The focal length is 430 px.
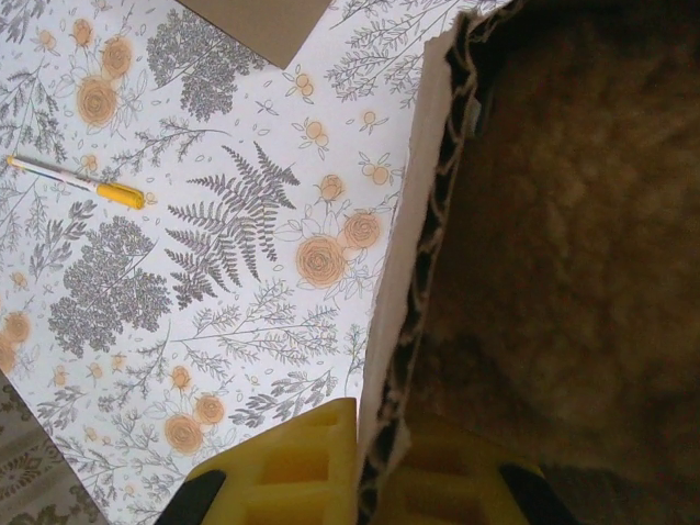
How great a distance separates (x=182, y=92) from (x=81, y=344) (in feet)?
0.847

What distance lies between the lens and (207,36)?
1.089ft

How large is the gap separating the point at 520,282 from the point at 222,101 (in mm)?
278

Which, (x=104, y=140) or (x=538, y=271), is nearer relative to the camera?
(x=538, y=271)

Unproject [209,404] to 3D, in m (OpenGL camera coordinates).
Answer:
(-0.127, -0.128, -0.386)

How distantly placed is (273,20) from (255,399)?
293 millimetres

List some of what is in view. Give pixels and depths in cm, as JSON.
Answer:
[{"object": "plush toy", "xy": [569, 219], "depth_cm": 15.1}, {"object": "yellow-tipped pen", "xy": [81, 182], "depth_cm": 37.1}]

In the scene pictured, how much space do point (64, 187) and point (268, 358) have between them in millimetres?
244

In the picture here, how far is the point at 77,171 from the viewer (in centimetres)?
38.2

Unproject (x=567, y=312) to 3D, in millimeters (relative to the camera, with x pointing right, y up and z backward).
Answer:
(81, -19, -158)

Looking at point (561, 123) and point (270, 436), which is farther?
point (561, 123)

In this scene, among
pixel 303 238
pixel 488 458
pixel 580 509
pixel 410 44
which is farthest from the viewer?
pixel 303 238

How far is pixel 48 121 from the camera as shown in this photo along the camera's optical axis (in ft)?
1.250

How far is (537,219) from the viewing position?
15.2 cm

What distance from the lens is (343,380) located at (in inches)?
13.74

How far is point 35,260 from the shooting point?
0.410 m

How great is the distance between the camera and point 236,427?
383mm

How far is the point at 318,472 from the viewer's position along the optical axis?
0.072 m
